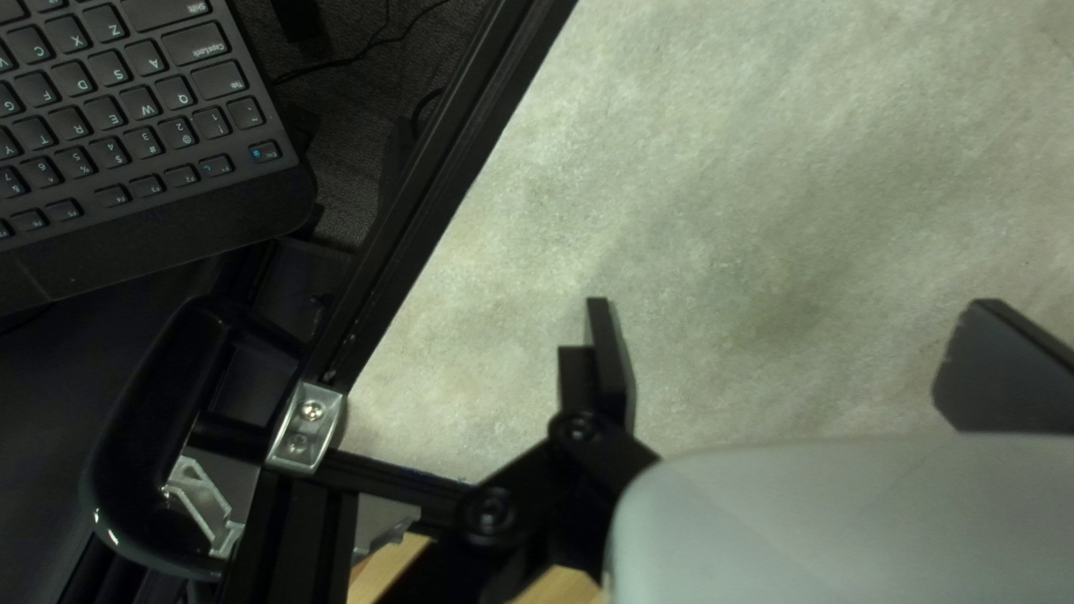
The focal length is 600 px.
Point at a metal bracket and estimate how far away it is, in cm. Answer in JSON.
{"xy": [304, 430], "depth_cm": 23.9}
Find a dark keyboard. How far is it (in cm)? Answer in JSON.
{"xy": [140, 118], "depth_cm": 31.6}
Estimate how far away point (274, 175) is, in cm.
34.7
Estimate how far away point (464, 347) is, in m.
0.240
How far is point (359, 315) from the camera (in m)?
0.227
